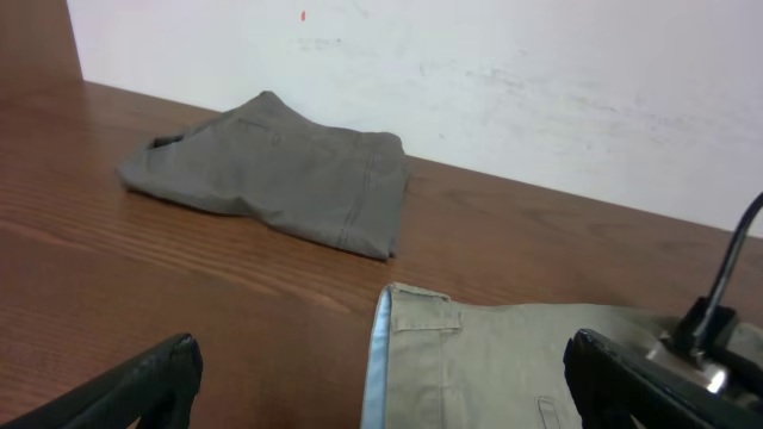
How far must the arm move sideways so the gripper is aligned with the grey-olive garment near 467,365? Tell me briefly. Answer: Something like 6.3 cm to the right.
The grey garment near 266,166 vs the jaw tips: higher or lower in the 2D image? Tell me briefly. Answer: In the 2D image, the grey garment near 266,166 appears higher than the jaw tips.
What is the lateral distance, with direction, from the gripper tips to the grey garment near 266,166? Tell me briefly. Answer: Something like 12.5 cm to the left.
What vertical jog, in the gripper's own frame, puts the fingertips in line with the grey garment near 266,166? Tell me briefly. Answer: Move the gripper 6.2 cm down.
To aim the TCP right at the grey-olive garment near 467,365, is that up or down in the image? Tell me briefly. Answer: It's down.
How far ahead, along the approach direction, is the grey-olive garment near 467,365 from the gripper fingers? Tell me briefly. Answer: Still 13.8 cm.
